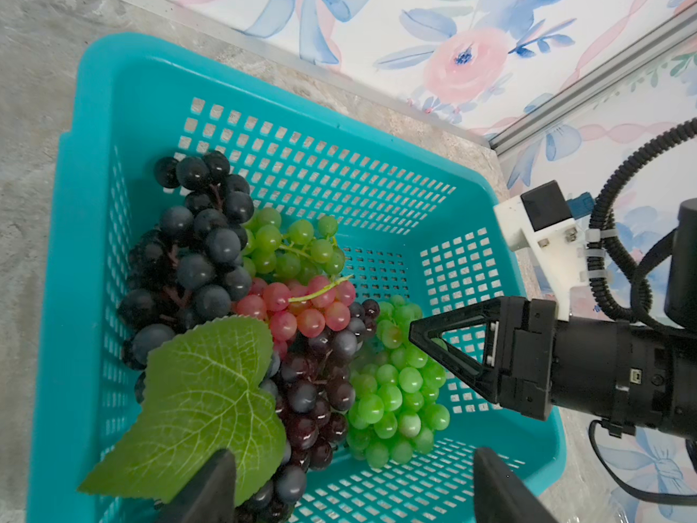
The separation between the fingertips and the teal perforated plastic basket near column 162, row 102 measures 7.6 inches.
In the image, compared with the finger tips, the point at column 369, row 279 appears higher.
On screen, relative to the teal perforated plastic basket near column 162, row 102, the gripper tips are lower.
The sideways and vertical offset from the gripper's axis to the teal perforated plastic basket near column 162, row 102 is 4.1 inches left and 2.8 inches up.
